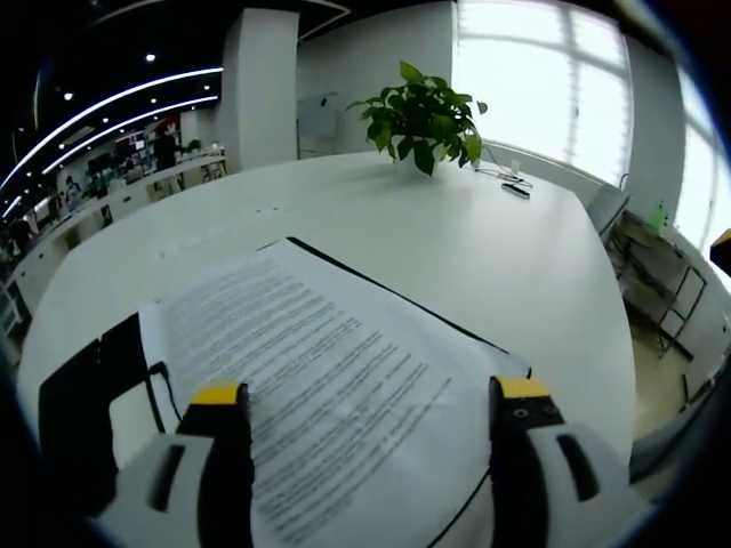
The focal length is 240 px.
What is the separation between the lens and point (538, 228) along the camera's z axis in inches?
16.05

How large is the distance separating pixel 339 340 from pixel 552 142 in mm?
2305

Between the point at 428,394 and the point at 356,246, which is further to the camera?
the point at 356,246

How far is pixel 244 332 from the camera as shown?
6.45 inches

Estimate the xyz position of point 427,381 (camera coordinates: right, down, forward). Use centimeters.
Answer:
(3.7, 6.7, 13.5)

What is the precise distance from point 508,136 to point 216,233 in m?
2.285

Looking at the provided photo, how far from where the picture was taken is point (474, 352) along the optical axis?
153mm

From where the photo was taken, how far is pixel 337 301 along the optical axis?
0.651ft

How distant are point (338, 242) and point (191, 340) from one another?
212 millimetres

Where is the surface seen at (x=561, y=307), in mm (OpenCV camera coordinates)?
(222, 39, 209)

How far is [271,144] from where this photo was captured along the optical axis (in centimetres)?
227.9

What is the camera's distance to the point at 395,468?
9.1 centimetres

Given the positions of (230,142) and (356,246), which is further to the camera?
(230,142)

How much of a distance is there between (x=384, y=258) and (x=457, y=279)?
0.285 feet

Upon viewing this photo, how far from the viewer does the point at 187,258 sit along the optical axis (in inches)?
10.69

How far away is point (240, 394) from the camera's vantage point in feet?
0.277

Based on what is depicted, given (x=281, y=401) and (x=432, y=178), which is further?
(x=432, y=178)

